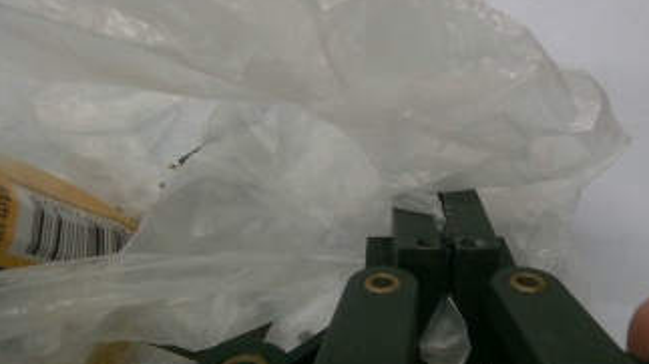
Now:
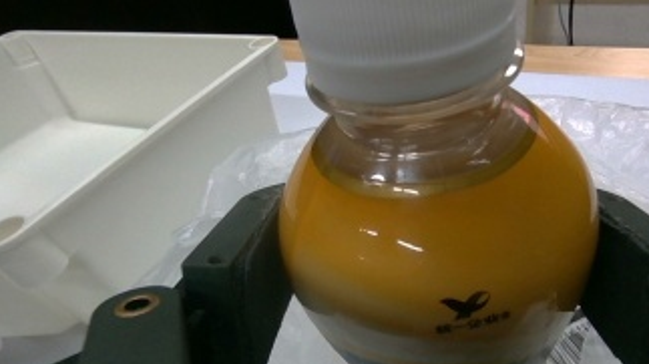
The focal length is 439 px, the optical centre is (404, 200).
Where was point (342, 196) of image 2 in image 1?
moved
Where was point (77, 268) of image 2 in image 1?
out of view
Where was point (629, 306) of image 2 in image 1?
on the gripper
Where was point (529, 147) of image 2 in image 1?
moved
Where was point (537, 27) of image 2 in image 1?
out of view
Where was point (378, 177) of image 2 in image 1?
moved
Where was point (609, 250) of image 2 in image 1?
on the gripper
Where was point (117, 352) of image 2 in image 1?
on the gripper
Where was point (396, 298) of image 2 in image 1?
moved
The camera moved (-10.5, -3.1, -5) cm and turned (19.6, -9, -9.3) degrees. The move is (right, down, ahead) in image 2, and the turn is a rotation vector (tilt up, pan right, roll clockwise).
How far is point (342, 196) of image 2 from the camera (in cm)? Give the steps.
Match in image 1: it moved, so can't triangulate
Depth by eye ~ 6.9 cm
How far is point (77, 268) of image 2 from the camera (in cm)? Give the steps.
Match in image 1: out of view, so can't triangulate
Depth by eye ~ 19.2 cm
